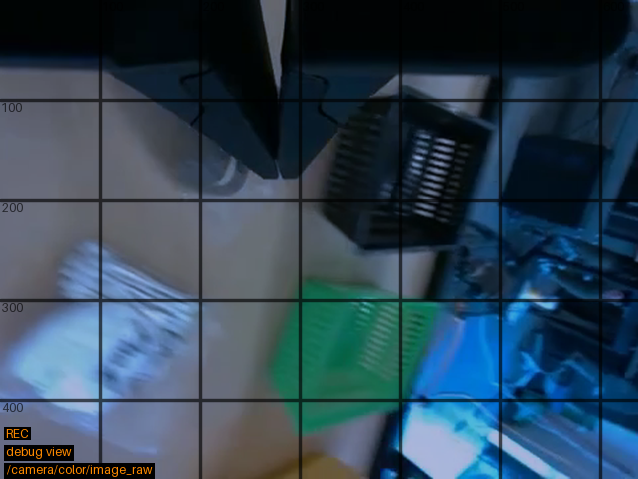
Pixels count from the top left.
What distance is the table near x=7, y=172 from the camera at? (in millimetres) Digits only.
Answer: 183
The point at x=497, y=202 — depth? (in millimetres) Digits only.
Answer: 2803
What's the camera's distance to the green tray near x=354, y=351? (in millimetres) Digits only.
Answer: 437
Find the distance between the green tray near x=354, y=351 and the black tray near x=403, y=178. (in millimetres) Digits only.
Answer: 181
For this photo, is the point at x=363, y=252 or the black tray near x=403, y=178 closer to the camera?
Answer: point at x=363, y=252
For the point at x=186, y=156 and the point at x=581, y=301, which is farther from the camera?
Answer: point at x=581, y=301
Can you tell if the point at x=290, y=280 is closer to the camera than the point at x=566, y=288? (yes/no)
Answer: Yes
